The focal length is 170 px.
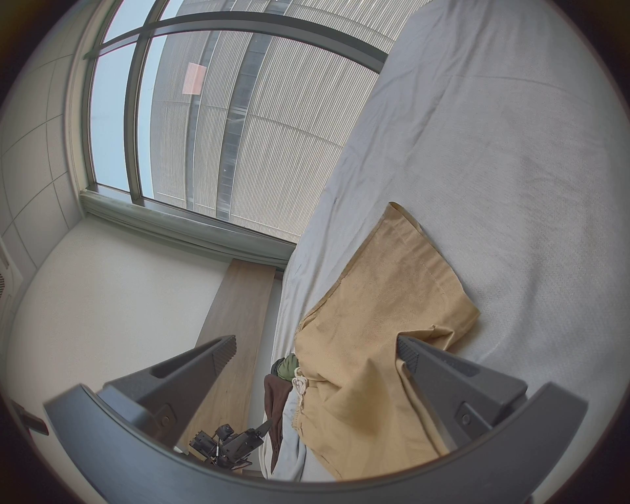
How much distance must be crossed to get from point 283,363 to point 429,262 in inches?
22.16

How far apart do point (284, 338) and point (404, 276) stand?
0.705 m

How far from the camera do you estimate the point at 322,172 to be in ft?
3.462

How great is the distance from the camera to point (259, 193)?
115.7 cm

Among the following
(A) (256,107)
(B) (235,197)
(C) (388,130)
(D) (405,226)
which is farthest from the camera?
(B) (235,197)

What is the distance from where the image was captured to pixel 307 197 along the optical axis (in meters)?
1.173

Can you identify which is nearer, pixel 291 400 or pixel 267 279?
pixel 291 400

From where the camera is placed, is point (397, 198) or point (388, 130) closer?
point (397, 198)

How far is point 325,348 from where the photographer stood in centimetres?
31.4

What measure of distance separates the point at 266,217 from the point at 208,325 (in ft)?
2.872

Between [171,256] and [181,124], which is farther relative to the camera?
[171,256]

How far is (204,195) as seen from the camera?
117.2 cm

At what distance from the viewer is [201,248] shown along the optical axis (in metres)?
1.273

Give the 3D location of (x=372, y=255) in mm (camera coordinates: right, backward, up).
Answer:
(100, -282, -6)

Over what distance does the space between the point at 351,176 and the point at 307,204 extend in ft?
2.240

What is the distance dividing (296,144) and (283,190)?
0.326 metres

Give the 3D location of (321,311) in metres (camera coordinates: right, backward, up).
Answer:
(0.018, -0.444, -0.158)

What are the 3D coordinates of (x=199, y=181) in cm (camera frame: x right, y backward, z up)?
(-88.0, -109.6, 54.3)

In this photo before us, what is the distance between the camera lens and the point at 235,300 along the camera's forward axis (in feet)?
3.738

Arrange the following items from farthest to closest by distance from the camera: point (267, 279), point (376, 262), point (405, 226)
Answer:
point (267, 279), point (376, 262), point (405, 226)

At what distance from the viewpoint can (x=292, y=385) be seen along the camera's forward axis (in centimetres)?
42.7

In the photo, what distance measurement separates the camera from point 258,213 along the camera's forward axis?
1257mm

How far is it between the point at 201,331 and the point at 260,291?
51.4 cm
